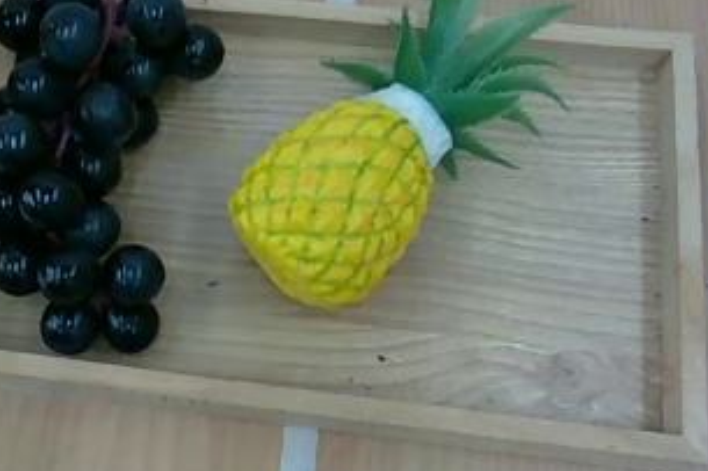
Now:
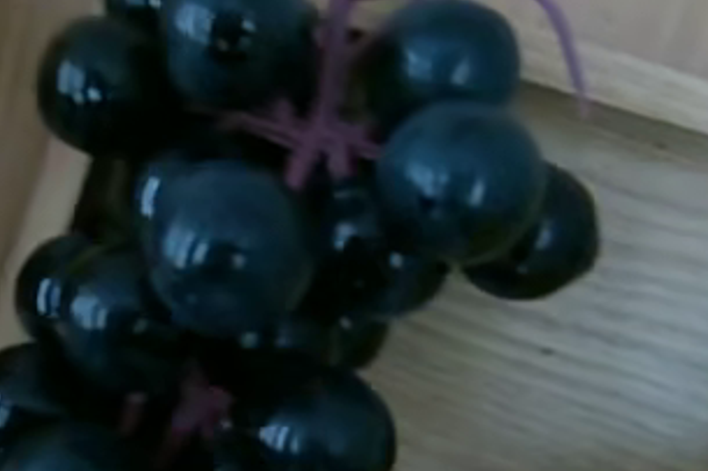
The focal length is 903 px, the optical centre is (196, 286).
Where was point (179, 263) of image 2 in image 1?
[63, 31]
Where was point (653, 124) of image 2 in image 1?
[247, 18]
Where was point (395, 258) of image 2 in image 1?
[144, 40]
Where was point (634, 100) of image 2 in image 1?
[237, 9]
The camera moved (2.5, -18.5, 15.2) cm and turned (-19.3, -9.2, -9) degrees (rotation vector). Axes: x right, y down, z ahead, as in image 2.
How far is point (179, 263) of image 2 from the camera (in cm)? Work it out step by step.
Same point in image 1: (63, 31)
Lens distortion: small
Without the rotation = (63, 31) rotated by (19.3, 9.2, 9) degrees = (275, -353)
Shift in y = -353 - 263 = -616 px
Pixels from centre = -353 - 286 = -639 px
Depth = (focal length * move down - pixels from centre * move ahead) / shift = (903 * (-18.5) - (-639) * 15.2) / (-616) = (-16705.5 - (-9712.8)) / (-616) = -6992.7 / (-616) = 11.4 cm
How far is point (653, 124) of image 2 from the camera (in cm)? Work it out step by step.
Same point in image 1: (247, 18)
Lens distortion: small
Without the rotation = (247, 18) rotated by (19.3, 9.2, 9) degrees = (498, -352)
Shift in y = -352 - 124 = -476 px
Pixels from centre = -352 - 286 = -638 px
Depth = (focal length * move down - pixels from centre * move ahead) / shift = (903 * (-18.5) - (-638) * 15.2) / (-476) = (-16705.5 - (-9697.6)) / (-476) = -7007.9 / (-476) = 14.7 cm
